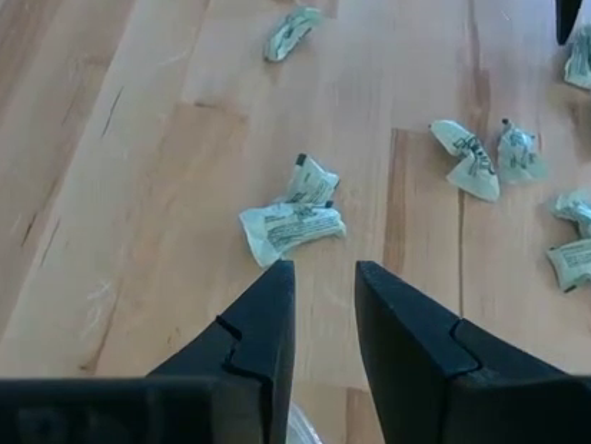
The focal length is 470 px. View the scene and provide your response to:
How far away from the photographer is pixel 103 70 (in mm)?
275

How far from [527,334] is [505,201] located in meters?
0.078

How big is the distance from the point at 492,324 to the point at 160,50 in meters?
0.251

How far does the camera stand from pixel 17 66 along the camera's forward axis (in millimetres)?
268

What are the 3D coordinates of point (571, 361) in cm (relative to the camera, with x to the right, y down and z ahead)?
(14.6, 7.4, 24.9)

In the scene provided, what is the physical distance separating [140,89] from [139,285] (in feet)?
0.390

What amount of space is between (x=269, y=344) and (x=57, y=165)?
0.225 metres

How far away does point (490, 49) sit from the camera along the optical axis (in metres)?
0.327

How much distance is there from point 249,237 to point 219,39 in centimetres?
14.4

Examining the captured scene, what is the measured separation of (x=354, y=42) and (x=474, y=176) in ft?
0.398

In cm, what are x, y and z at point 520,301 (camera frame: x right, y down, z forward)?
(12.3, 4.3, 25.8)

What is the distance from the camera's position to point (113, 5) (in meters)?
0.295

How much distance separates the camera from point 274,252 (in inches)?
9.23

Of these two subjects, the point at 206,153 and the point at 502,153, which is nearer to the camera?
the point at 206,153

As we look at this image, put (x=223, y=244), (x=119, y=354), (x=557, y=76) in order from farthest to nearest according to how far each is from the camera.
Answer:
(x=557, y=76) → (x=223, y=244) → (x=119, y=354)

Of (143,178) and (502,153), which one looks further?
(502,153)

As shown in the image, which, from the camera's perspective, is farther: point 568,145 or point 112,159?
point 568,145

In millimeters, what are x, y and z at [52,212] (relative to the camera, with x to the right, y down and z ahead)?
(-126, -5, 239)

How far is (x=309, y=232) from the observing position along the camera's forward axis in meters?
0.243

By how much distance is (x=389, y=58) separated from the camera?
311 mm

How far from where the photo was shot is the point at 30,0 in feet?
0.940

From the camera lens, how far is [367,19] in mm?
322

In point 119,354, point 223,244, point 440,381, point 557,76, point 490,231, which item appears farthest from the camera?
point 557,76
